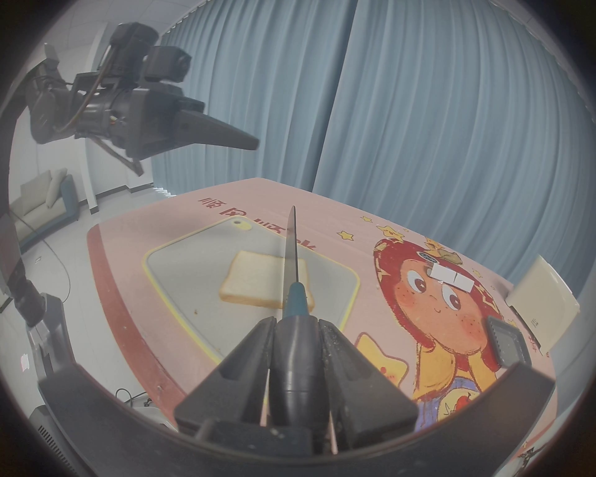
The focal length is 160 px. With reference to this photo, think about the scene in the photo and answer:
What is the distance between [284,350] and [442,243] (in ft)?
3.911

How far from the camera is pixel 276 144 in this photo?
3.496ft

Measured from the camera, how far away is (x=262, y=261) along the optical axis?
202mm

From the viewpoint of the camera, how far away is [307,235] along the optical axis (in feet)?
1.006

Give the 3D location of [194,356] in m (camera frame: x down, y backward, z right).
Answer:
(0.099, -0.101, -0.087)

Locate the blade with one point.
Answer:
[291,245]

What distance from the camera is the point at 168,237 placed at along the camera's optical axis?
21.9cm

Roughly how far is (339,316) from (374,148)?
0.996 m

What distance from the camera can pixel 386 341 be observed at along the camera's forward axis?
14.6cm

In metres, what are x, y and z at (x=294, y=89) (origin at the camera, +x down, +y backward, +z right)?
(-0.959, -0.811, -0.028)

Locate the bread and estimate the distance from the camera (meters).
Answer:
[257,285], 0.168 meters

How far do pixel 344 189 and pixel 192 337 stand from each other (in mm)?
1022

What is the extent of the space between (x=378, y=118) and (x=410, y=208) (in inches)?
22.03

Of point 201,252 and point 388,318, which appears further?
point 201,252

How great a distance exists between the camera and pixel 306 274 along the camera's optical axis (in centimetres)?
19.7

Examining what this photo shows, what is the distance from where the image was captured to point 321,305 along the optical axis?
176mm

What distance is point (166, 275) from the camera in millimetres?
159

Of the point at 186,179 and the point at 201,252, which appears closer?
the point at 201,252

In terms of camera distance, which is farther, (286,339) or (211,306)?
(211,306)
